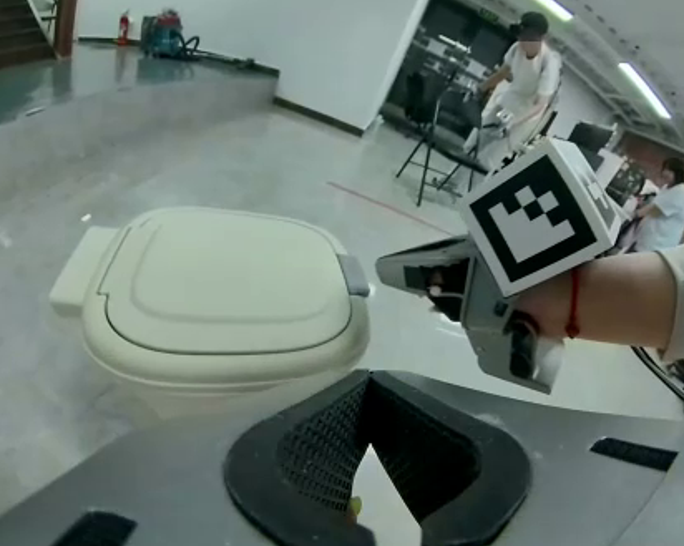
### between the spot at pixel <130, 269> and the spot at pixel <399, 334> which is further from camera
Answer in a sentence.
The spot at pixel <399, 334> is more distant.

### The spot at pixel <231, 327> is how far from the camera? Give it in cm. No need to be exact. Tell me briefly.
About 20 centimeters.

### Any idea how far the spot at pixel <399, 334> is from the spot at pixel <271, 316>? Give it in cm. No need to be exact. Tell me briefly.
Around 62 centimeters.

### Let me know how far beyond the spot at pixel <289, 100> the spot at pixel <563, 123> sits along the viewing direction. Give it in cm. No need to be exact. Answer in a sentence.
The spot at pixel <563, 123> is farther by 80 centimeters.

### Give me the range from the camera to the spot at pixel <407, 67>. Give it in cm. No need to be exact. Answer in a sentence.
The depth is 361 centimeters.

### For the log: distance between the spot at pixel <231, 327> and the spot at pixel <407, 67>? Give it in cm. No need to be exact. Tell me briefly.
About 525 centimeters.

### More than 50 centimeters between the camera and the spot at pixel <271, 316>? (yes/no)
No

### Report the point-to-point distance between the spot at pixel <130, 269> and the spot at pixel <289, 100>. Give it in cm. No need to be exact. Tell me briefly.
Estimated: 279 centimeters.

